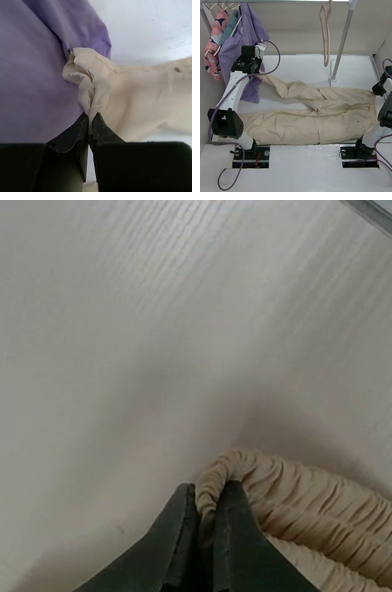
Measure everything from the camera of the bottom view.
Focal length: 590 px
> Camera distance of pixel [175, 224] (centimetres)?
18.6 centimetres
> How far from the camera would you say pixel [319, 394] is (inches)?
7.7 inches
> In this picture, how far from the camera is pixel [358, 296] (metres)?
0.183 metres
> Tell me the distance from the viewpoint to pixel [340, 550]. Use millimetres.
200 millimetres
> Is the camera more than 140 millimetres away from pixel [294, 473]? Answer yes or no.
yes
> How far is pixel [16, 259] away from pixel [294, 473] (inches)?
4.5 inches
